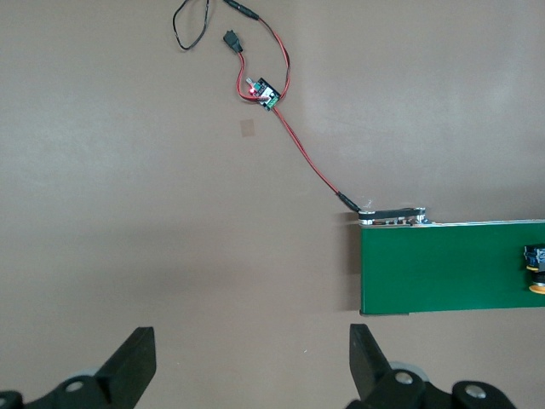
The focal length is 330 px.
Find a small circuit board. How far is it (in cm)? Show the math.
Pixel: (261, 89)
Endpoints: (249, 78), (275, 104)
Size in pixels = √((275 − 249)² + (104 − 78)²) = 37 px
True size ≈ 6.4 cm
Distance = focal length × true size ÷ size in pixels = 330 × 6.4 ÷ 37 = 57.1 cm
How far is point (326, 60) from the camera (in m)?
0.575
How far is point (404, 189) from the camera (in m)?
0.603
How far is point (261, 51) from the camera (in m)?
0.573
